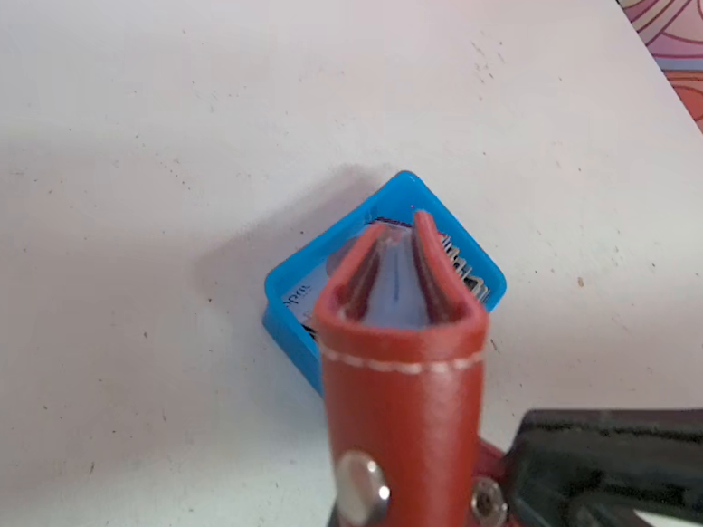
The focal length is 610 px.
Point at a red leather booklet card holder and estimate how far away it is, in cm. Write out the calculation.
Position in the image: (403, 398)
Opposite edges: (336, 482), (474, 466)
Size in pixels = sqrt((474 - 336)**2 + (482 - 466)**2) = 139 px
Actual size ~ 1.5 cm
Distance from the camera = focal length * actual size / size in pixels = 610 * 1.5 / 139 = 6.6 cm
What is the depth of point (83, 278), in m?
0.297
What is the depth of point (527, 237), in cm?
46.5
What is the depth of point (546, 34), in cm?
65.0
